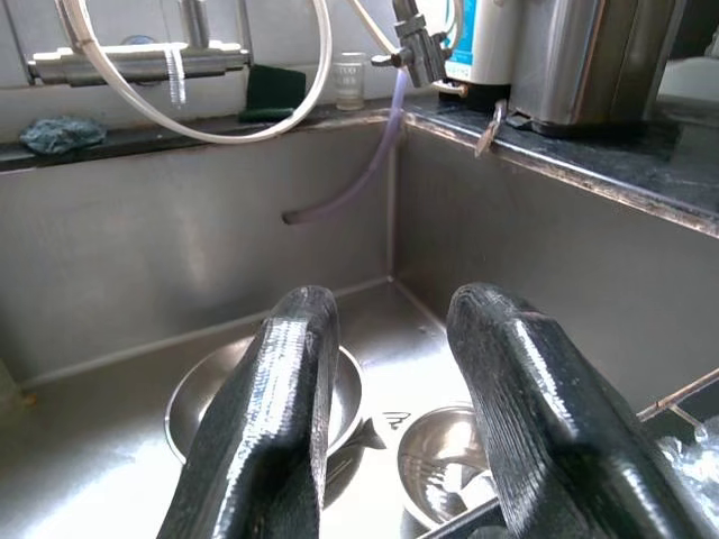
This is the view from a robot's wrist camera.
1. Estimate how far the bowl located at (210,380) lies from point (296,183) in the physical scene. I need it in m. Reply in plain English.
The real-world distance between point (296,183) and the bowl located at (210,380) is approximately 0.230 metres.
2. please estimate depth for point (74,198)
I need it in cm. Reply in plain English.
In this image, the depth of point (74,198) is roughly 41.3 centimetres.
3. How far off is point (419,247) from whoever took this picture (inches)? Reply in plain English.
Relative to the camera, point (419,247) sits at a depth of 21.5 inches.
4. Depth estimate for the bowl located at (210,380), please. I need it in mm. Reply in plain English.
The bowl located at (210,380) sits 456 millimetres from the camera.
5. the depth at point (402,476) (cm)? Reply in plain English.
Seen from the camera, point (402,476) lies at a depth of 34.7 centimetres.
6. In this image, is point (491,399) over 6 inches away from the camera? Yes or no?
No.
